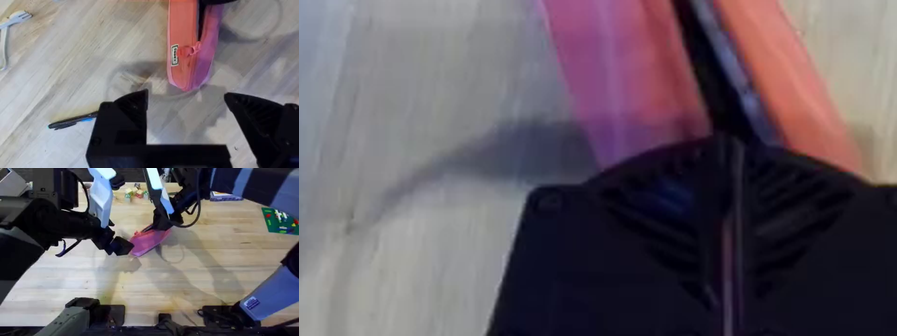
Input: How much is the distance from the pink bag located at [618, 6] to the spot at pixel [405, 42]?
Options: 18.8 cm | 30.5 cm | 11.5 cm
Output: 11.5 cm
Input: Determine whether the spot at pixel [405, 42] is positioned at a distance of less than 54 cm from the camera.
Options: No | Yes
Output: Yes
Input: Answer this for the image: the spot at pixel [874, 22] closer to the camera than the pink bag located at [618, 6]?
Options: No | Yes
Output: No
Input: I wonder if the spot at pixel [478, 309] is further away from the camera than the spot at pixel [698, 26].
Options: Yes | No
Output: Yes
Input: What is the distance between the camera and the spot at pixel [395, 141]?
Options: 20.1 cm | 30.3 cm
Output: 30.3 cm
